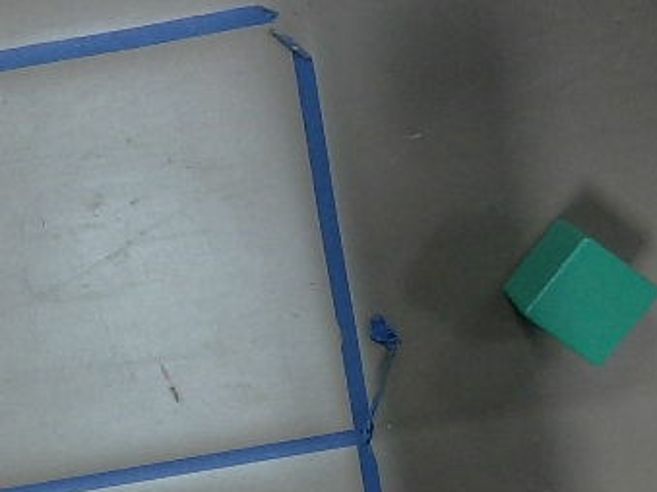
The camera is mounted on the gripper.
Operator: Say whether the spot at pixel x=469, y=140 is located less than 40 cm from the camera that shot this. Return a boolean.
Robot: False
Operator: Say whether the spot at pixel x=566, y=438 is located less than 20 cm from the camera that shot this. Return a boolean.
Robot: False
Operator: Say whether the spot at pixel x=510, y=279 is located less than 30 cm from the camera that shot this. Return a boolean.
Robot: False
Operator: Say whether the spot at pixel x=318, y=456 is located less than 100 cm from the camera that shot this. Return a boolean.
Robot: True
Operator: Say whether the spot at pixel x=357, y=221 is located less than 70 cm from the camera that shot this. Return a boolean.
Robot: True
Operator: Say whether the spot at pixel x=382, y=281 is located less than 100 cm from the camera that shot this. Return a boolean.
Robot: True
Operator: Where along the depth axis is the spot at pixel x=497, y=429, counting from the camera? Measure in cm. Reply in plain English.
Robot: Depth: 51.3 cm.
